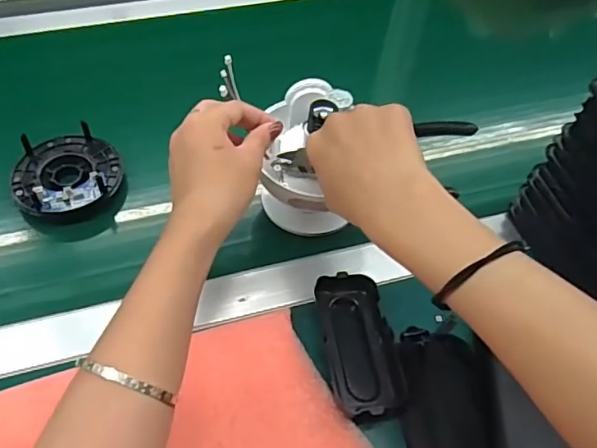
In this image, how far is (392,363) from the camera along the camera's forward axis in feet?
1.328

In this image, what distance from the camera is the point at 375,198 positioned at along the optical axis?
333mm

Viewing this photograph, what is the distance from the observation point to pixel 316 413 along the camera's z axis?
0.385m

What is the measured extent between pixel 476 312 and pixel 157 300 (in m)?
0.173

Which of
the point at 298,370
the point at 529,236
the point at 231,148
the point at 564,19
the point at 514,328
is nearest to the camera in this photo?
the point at 514,328

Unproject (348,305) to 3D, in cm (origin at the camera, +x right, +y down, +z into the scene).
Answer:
(4.1, 6.7, 43.7)

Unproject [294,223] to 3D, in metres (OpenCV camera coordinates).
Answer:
(-0.004, 0.000, 0.500)

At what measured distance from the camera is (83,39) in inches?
51.62

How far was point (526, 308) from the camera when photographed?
0.909ft

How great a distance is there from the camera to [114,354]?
26.7 centimetres

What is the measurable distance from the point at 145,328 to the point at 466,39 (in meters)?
0.819

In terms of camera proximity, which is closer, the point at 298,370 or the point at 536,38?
the point at 298,370

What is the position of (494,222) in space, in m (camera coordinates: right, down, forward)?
(0.193, -0.001, 0.537)

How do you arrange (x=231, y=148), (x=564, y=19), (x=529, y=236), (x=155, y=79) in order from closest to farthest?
(x=231, y=148)
(x=529, y=236)
(x=564, y=19)
(x=155, y=79)

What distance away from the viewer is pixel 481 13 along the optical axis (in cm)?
88.5

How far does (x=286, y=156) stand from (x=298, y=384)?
18.8 cm

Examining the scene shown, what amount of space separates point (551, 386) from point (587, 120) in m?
0.235

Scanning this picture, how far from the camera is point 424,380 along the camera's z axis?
0.386 metres

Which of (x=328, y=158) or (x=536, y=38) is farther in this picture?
(x=536, y=38)

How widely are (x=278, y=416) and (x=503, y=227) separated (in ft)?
0.961

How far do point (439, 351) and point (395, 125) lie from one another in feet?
0.543

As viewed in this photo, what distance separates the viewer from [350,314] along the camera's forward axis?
1.433 ft

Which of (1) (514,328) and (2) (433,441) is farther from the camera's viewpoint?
(2) (433,441)
